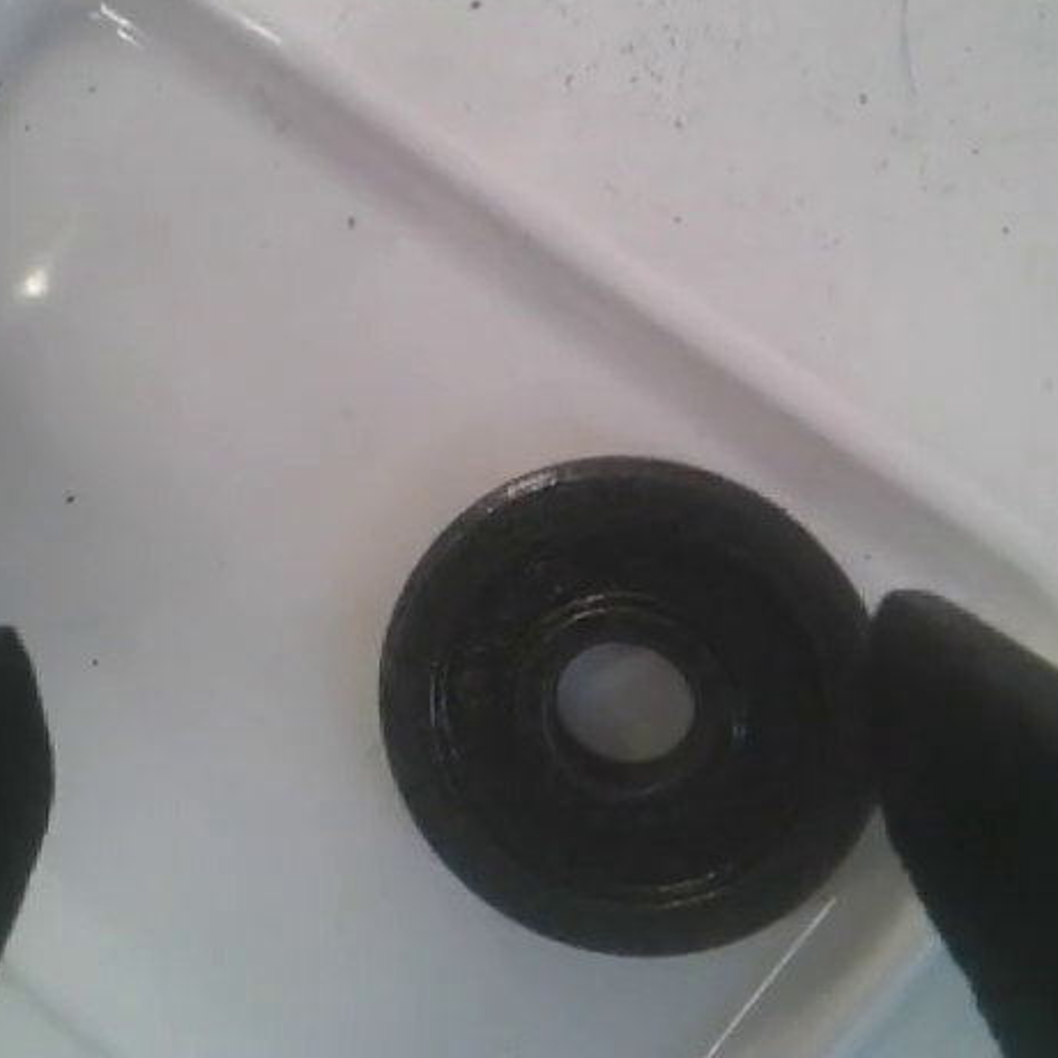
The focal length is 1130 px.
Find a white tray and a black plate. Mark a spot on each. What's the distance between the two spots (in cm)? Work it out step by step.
White tray: pixel (155, 392), depth ≈ 22.9 cm
Black plate: pixel (626, 702), depth ≈ 20.9 cm
Offset in the image plane ≈ 10.9 cm
Depth offset = 22.9 − 20.9 = 2.0 cm
Distance = √(offset in the image plane² + depth offset²) = √(10.9² + 2.0²) = 11.1 cm
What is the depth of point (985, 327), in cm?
19.7
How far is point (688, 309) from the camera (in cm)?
20.7
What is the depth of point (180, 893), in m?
0.23
